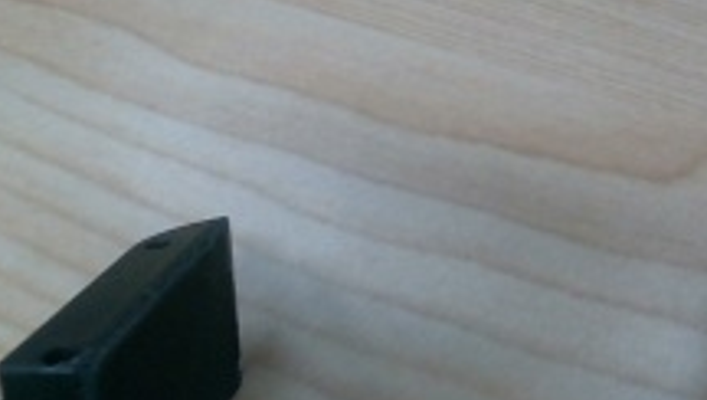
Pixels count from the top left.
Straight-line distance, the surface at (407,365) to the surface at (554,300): 24mm.
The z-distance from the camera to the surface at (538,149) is 119mm.
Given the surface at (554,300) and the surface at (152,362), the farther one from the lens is the surface at (554,300).
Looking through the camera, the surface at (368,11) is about 138mm away.
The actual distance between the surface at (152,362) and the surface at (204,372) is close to 12mm.
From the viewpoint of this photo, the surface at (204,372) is 83mm away.
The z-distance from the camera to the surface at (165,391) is 74mm.
